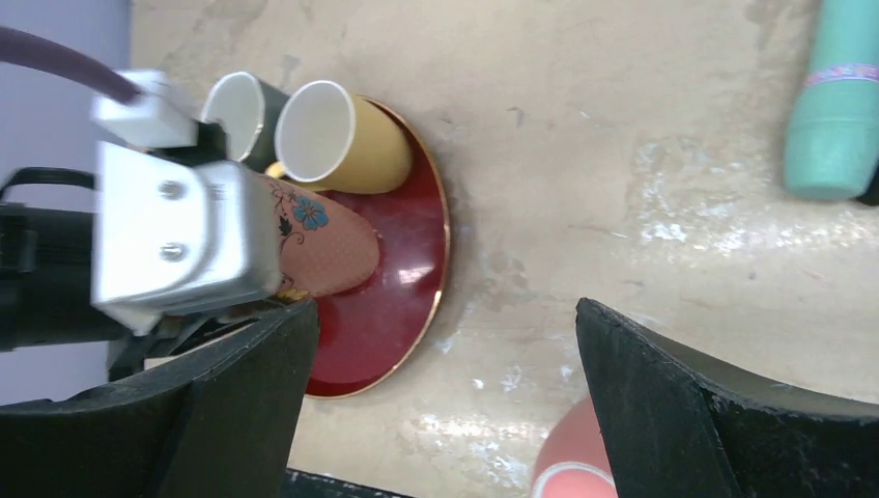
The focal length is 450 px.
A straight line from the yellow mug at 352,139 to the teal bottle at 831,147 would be 30 centimeters long.
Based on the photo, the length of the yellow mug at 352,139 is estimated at 12 centimeters.
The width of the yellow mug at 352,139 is 7 centimeters.
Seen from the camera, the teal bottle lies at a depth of 25 centimeters.
